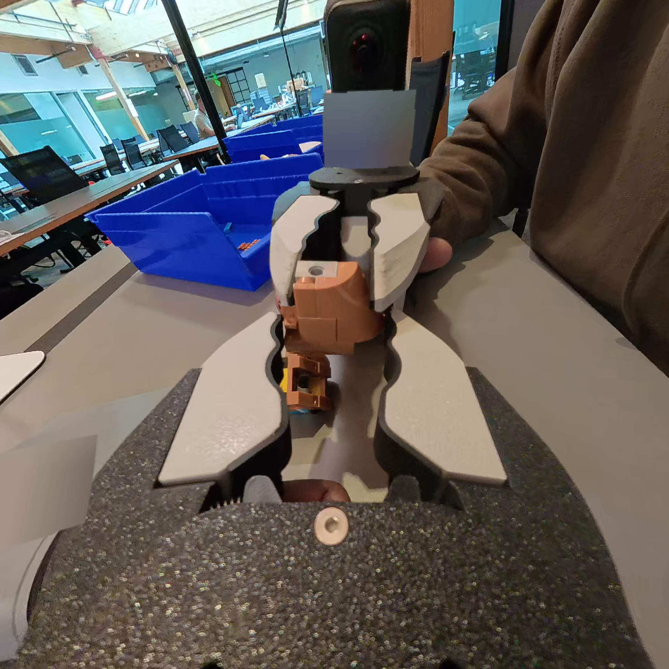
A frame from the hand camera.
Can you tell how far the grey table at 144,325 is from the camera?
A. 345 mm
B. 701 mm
A
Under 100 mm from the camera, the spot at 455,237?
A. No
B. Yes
A
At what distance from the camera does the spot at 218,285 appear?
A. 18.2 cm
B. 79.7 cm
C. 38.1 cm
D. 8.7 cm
C
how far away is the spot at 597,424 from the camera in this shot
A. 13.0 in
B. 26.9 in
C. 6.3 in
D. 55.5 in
C
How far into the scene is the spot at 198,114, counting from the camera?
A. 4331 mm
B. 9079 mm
A
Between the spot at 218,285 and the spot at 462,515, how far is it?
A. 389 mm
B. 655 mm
A
